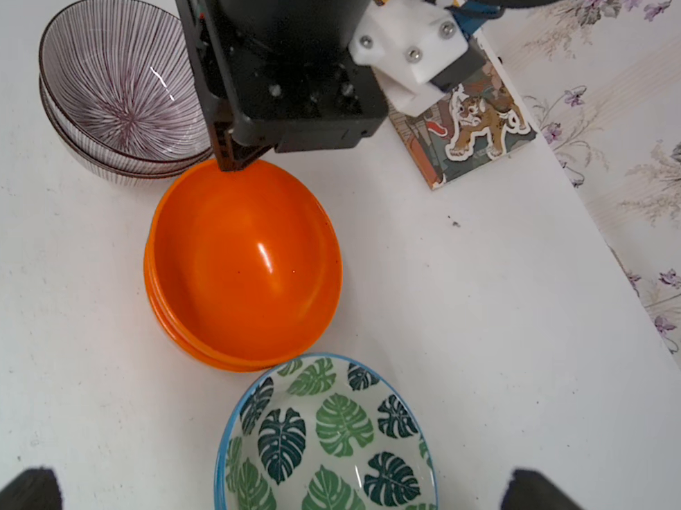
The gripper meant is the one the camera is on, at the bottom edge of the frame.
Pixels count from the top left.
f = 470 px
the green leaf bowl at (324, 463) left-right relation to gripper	right
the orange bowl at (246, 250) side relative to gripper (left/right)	left
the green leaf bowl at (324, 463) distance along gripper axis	5 inches
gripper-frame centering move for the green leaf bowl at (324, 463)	right: 1 inch, then down: 6 inches
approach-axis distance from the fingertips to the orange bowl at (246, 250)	8 inches
